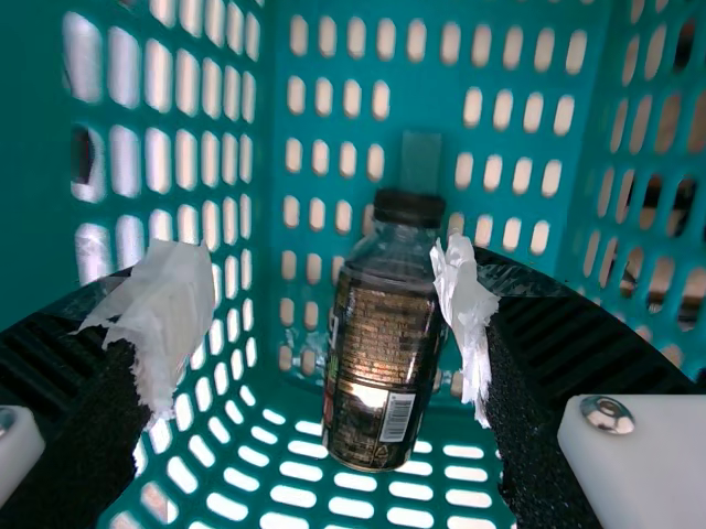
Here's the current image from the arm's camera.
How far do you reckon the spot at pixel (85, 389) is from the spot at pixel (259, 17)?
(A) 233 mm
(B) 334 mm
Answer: A
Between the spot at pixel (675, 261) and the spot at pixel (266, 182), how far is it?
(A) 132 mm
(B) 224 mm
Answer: B
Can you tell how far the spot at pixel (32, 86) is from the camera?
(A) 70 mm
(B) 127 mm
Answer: B
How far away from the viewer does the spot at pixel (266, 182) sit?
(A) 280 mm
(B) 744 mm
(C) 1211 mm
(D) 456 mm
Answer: A
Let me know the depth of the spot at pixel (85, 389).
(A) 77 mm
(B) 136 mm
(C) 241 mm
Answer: A
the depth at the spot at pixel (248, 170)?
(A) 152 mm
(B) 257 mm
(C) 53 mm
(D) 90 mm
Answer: B
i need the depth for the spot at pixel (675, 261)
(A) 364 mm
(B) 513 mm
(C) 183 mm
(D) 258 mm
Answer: C
